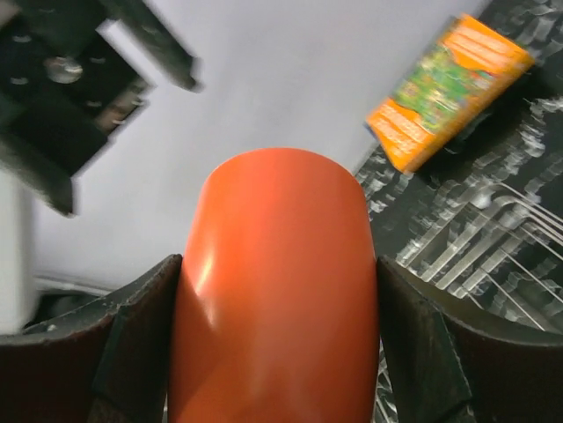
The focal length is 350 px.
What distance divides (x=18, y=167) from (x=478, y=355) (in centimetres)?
21.3

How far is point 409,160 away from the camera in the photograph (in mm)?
482

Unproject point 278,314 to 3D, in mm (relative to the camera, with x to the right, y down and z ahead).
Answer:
(-2, 27, 96)

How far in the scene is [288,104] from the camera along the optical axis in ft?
2.05

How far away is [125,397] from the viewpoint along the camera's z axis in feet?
0.27

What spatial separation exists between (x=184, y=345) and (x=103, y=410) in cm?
2.8

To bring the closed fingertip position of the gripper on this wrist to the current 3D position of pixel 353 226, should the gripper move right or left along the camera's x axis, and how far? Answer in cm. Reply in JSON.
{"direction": "right", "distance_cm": 2.7}

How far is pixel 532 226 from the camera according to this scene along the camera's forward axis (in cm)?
37.7

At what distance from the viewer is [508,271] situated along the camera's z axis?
38.3 centimetres

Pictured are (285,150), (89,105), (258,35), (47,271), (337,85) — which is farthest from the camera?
(47,271)

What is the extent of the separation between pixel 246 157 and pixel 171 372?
0.08 m

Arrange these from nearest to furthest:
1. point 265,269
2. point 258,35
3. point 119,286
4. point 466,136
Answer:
point 265,269
point 466,136
point 258,35
point 119,286

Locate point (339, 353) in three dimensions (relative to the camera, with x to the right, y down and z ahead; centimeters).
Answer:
(1.5, 3.9, 9.8)

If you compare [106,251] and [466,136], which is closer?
[466,136]

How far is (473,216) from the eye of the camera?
1.436ft

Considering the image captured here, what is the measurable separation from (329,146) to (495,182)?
335 mm

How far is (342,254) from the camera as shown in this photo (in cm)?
11.6

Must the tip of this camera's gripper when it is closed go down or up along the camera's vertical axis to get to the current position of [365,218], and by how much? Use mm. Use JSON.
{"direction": "up", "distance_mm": 18}

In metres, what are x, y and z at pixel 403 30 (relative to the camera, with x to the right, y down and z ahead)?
(0.204, -0.317, 0.587)

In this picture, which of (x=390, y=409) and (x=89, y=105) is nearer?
(x=89, y=105)

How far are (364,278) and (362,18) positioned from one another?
0.57m

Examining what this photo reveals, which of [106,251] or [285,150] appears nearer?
[285,150]

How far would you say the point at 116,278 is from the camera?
2.537 feet

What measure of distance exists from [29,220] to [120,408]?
0.31m

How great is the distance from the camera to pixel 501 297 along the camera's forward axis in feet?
1.25

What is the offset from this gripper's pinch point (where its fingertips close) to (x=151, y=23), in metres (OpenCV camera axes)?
(-0.077, -0.133, 0.053)

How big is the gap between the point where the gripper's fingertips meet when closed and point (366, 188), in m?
0.50
